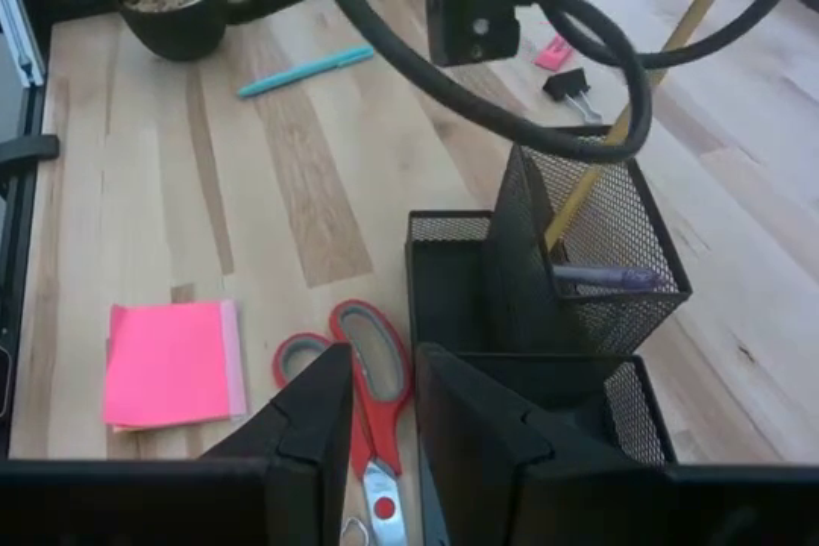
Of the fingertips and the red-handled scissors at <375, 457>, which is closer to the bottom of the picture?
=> the red-handled scissors at <375, 457>
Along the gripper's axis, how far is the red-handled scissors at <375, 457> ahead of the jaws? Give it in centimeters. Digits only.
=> 11.5
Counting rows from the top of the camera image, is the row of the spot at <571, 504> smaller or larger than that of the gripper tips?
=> larger
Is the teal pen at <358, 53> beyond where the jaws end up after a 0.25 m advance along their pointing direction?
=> yes
